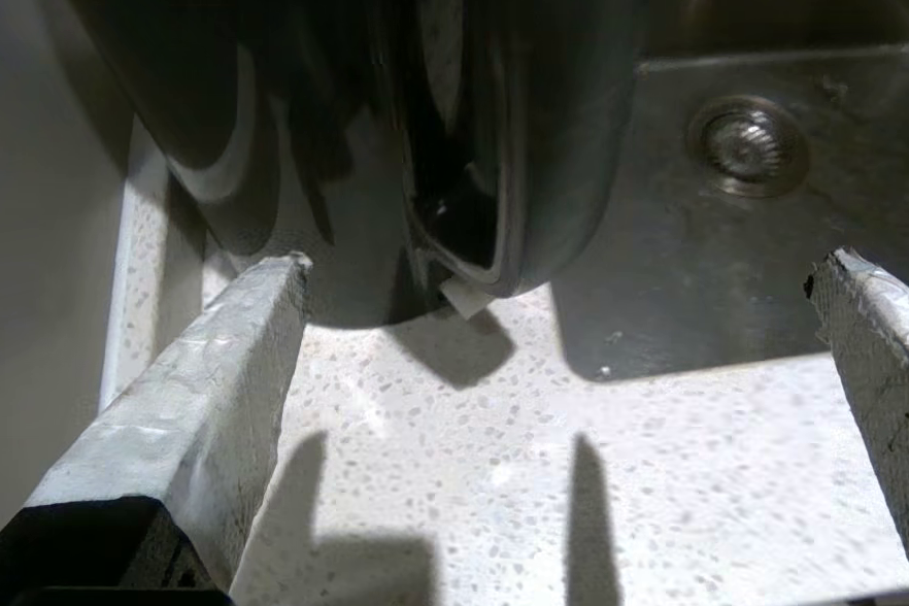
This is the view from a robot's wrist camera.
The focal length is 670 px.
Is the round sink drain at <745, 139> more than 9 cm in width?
Yes
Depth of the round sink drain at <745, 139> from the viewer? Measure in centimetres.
Approximately 63.6 cm.
